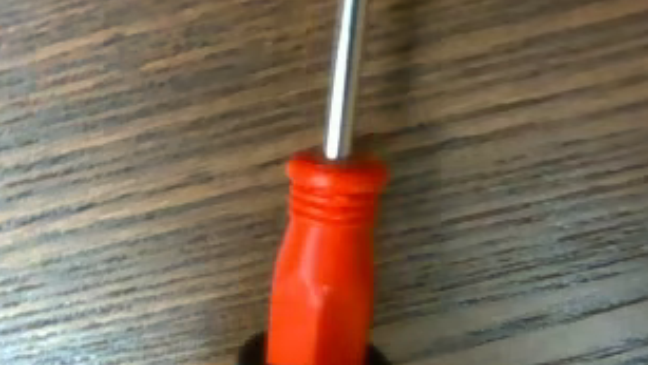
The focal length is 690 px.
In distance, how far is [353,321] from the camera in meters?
0.073

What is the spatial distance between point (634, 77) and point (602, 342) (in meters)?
0.033

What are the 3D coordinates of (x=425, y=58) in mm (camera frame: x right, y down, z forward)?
(11, -13, 76)

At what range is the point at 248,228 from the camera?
0.266ft

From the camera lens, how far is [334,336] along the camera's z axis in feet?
0.237

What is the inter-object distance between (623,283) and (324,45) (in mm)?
47

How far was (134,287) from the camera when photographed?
3.26 inches

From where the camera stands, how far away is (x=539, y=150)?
0.260 ft

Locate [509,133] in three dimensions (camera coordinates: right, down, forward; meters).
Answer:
(0.021, -0.005, 0.078)

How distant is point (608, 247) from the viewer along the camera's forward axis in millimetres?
83

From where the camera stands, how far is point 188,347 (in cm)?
8.6

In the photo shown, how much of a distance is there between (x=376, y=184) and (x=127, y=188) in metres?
0.029

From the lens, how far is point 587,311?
86 mm

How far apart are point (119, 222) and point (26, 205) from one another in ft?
0.036

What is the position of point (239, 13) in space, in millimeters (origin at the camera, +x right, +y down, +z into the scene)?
(-9, -18, 74)

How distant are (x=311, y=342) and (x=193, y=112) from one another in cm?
2.9

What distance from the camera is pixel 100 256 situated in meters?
0.082
